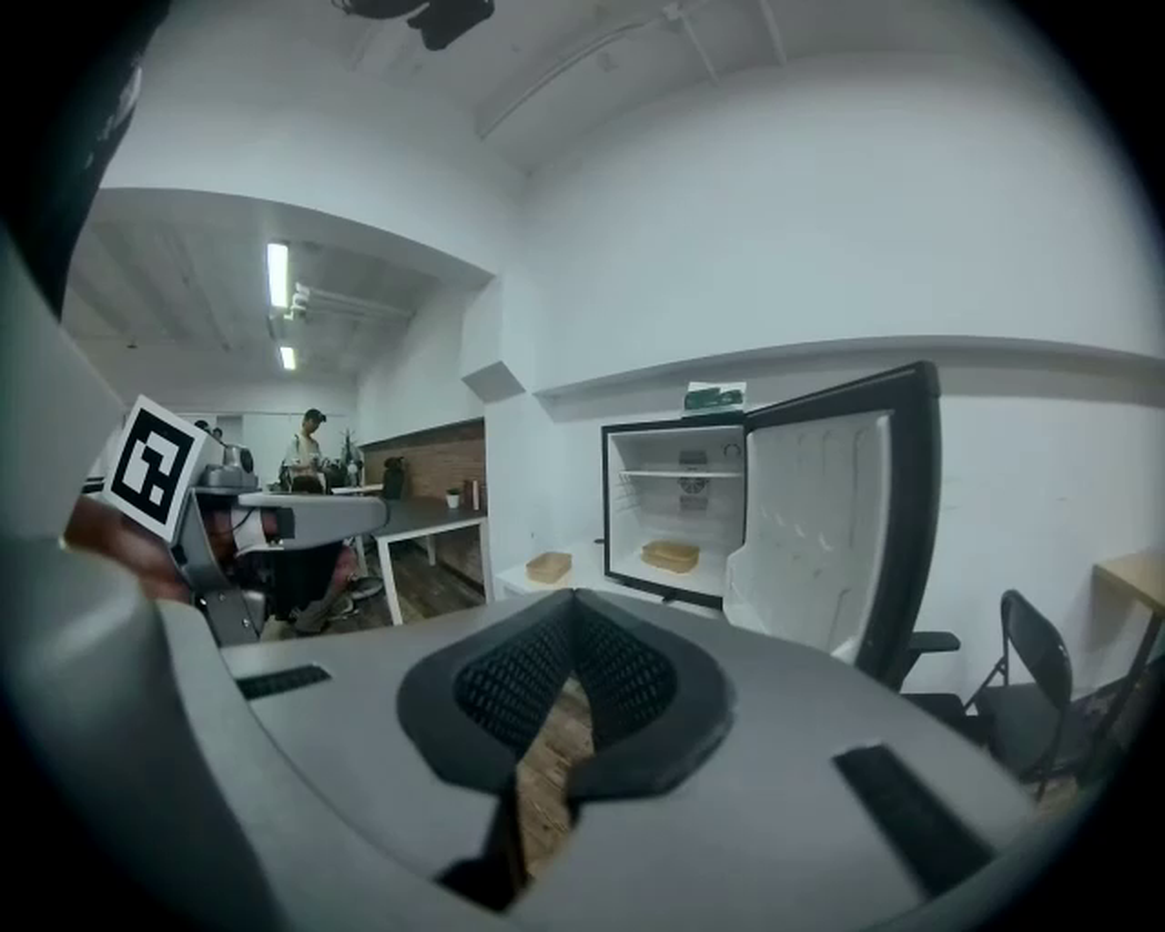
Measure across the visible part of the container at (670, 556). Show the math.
Physical span ≈ 16.6 cm
Edge pixels: (643, 551), (697, 561)
Span in pixels = √((697 - 643)² + (561 - 551)²) = 55 px
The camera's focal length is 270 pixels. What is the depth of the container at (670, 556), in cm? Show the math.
Depth = focal length × physical span / span in pixels = 270 × 16.6 / 55 = 81.5 cm
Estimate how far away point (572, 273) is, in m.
1.189
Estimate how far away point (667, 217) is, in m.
0.884
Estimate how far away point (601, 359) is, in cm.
111.1
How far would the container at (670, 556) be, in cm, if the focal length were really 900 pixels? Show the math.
Depth = focal length × physical span / span in pixels = 900 × 16.6 / 55 = 271.6 cm
